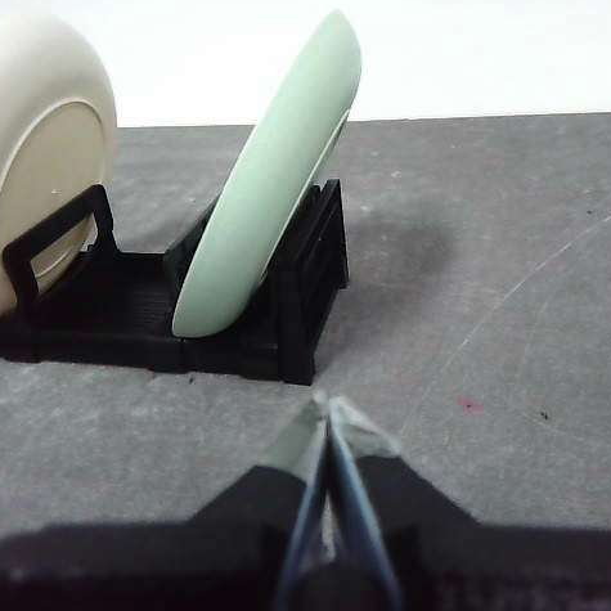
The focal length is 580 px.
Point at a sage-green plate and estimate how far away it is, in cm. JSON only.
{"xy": [291, 142], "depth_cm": 24.5}
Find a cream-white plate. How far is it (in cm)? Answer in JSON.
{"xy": [14, 118], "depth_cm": 30.0}
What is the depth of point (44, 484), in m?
0.28
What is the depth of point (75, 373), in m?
0.36
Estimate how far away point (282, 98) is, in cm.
24.1
